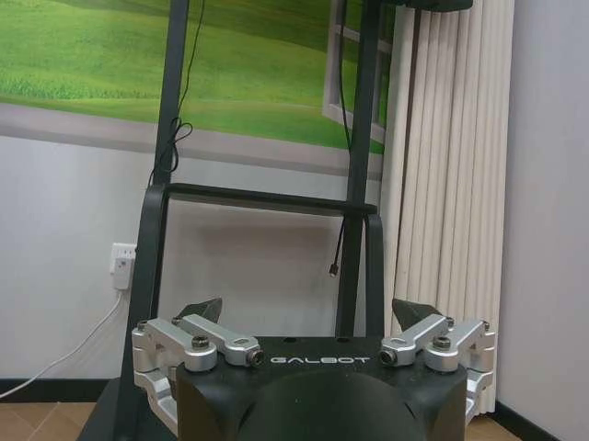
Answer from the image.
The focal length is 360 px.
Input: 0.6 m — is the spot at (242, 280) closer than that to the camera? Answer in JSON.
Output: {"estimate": false}
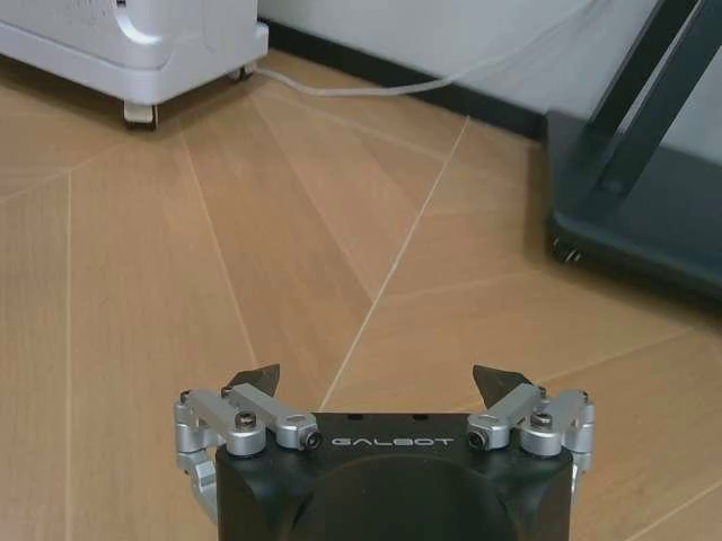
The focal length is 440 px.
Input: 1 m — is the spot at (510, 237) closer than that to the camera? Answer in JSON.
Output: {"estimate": true}
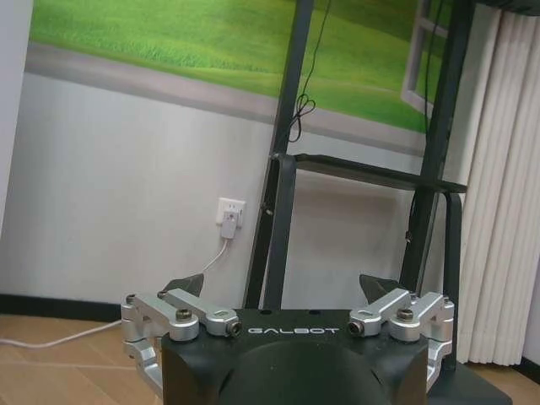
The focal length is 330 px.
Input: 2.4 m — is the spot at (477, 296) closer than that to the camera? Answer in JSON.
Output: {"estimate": true}
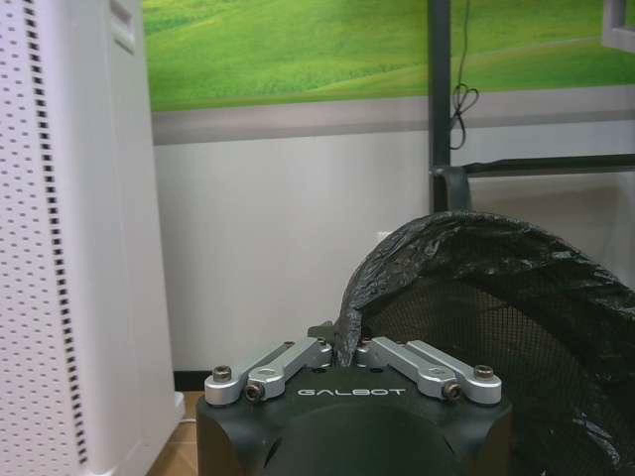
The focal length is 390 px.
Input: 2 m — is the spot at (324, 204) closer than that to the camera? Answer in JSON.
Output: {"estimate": true}
